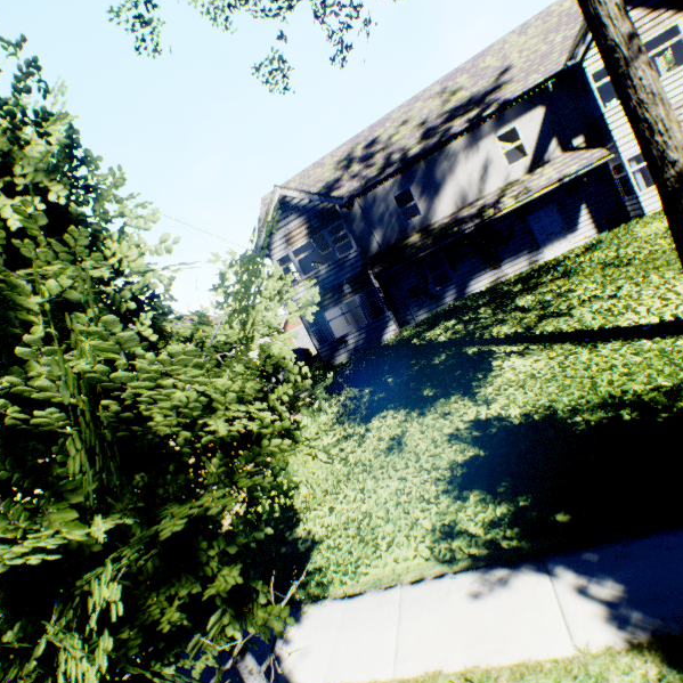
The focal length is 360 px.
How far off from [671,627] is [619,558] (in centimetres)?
78

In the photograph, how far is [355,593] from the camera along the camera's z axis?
16.5 feet

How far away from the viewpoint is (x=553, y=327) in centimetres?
956

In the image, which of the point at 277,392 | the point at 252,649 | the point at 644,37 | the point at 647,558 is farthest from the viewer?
the point at 644,37

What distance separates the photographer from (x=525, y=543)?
4.52 metres

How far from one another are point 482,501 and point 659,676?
2.69 metres

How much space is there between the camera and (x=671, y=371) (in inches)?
240

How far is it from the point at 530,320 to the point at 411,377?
3.77 m

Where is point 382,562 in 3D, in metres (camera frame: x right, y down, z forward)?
(0.59, 3.21, 5.28)

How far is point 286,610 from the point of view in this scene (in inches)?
76.6

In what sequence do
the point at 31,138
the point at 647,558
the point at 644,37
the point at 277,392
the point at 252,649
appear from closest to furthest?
the point at 31,138 → the point at 277,392 → the point at 647,558 → the point at 252,649 → the point at 644,37

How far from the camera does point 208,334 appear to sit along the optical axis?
3157 mm

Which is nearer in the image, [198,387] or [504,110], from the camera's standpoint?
[198,387]

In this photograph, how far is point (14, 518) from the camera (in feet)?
5.54

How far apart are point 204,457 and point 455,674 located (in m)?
3.25

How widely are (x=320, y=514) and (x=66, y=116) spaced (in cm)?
710

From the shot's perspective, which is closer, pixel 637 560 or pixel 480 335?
pixel 637 560

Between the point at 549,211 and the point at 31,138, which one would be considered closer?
the point at 31,138

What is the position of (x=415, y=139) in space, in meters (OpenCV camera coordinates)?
(3.64, -9.91, 18.00)

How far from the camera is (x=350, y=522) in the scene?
258 inches

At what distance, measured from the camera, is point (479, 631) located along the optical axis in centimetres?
375

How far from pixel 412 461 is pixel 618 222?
15.4 meters

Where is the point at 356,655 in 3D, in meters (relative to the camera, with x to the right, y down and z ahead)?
(0.17, 3.57, 4.14)
